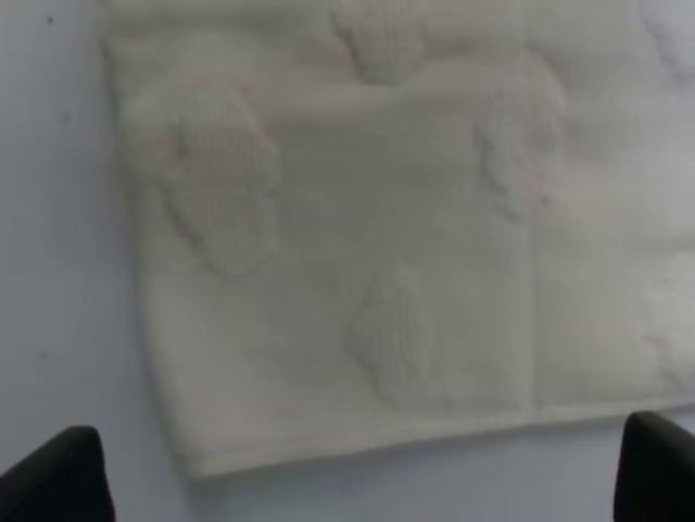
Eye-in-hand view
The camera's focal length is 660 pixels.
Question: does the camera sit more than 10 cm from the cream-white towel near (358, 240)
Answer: Yes

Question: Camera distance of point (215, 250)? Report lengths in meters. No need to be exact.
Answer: 0.19 m

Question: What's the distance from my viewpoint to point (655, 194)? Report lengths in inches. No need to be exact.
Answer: 8 in

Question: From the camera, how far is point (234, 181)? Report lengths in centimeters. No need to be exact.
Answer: 19 cm

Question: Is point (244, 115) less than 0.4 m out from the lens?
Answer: Yes

